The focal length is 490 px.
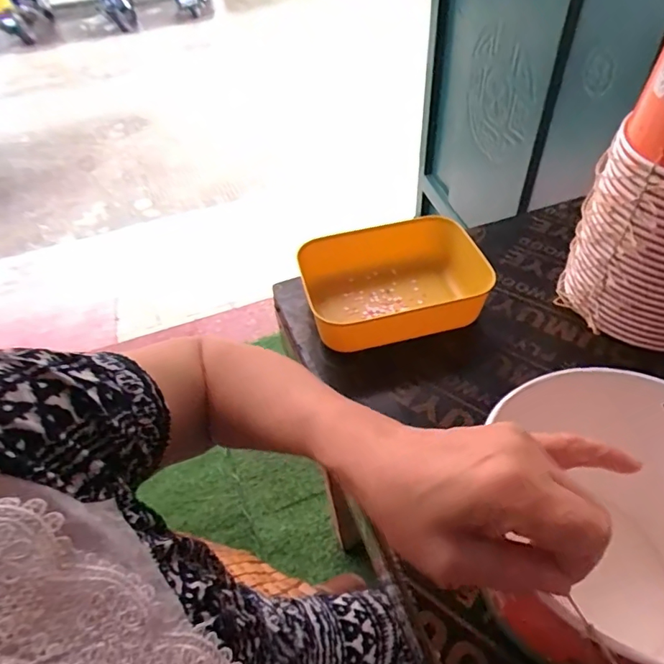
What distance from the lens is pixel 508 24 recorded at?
3.070 feet

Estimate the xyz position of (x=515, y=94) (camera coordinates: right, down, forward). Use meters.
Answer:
(0.339, -0.439, 0.914)

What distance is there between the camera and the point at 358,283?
0.585m

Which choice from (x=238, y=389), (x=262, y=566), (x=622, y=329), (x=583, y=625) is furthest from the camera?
(x=262, y=566)

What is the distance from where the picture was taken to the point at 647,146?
0.405m

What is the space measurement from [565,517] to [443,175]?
1310 millimetres

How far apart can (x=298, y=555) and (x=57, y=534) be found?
1.008 metres

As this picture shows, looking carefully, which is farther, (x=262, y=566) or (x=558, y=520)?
(x=262, y=566)

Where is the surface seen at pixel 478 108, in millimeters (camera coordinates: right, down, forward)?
(311, -476, 1053)

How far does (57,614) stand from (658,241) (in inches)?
19.22

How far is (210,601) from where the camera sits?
0.303 m

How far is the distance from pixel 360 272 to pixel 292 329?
0.108m

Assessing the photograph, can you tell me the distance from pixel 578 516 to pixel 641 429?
0.508ft

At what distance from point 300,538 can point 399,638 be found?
2.143 ft

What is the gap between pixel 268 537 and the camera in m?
1.147

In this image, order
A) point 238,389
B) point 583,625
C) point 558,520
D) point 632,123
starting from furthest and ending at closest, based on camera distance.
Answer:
point 632,123 → point 238,389 → point 583,625 → point 558,520

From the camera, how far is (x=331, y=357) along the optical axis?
1.703 feet

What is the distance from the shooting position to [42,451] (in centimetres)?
24.8

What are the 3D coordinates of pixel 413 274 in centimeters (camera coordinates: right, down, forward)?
(9.7, -6.8, 58.6)

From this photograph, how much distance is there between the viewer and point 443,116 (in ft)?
4.183

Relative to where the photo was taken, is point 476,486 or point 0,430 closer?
point 476,486

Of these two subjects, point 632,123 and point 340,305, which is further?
point 340,305

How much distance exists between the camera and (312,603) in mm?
553
